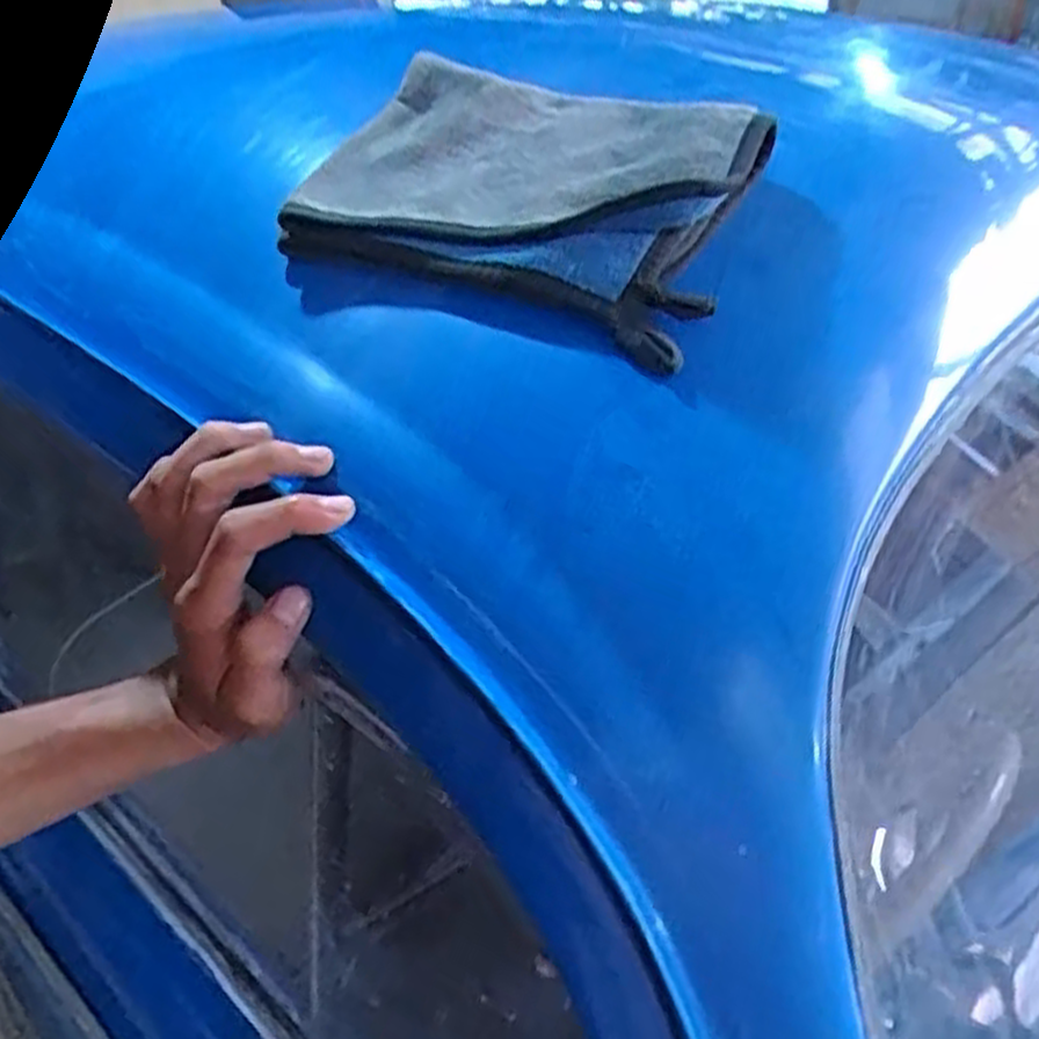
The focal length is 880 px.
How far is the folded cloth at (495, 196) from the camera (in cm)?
40.3
